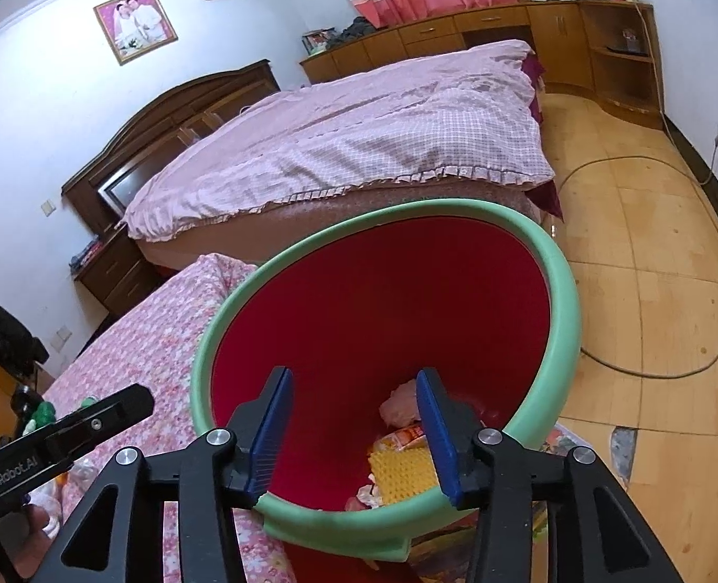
Between the pink wad seen at (x=397, y=402) and the orange snack wrapper seen at (x=407, y=434), the distance is 4.7 centimetres.
The camera sees the point at (x=87, y=263) at a depth of 133.4 centimetres.
Between the point at (x=87, y=263) and the point at (x=404, y=151), the distance is 178.2 centimetres.
As the crow flies, the point at (x=257, y=103) to the point at (x=191, y=464) is 273.0 centimetres.
